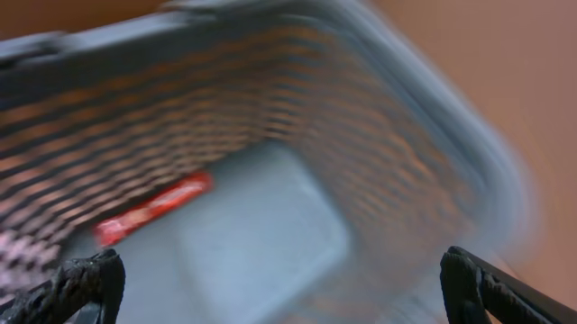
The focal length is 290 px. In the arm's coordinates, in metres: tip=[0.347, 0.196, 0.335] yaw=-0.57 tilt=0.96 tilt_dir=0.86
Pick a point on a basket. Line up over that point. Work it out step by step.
Basket: at (277, 94)
Spot straight below the gripper: (236, 304)
Gap right in the image ≈ 0.025 m
Gap up in the image ≈ 0.246 m
Image right, in the arm's axes = (cos(yaw), sin(yaw)) = (cos(-0.57), sin(-0.57)) = (0.842, -0.540)
Image up, in the arm's axes = (-sin(yaw), cos(yaw)) = (0.540, 0.842)
Move = gap right × image right + gap up × image up = 0.025 × (0.842, -0.540) + 0.246 × (0.540, 0.842) = (0.154, 0.194) m
Target = tip + move = (0.347, 0.196) + (0.154, 0.194) = (0.501, 0.390) m
Length of the move = √(0.154² + 0.194²) = 0.248 m
Lined up to begin with (within 0.02 m)? 0.248 ≥ 0.02, so no
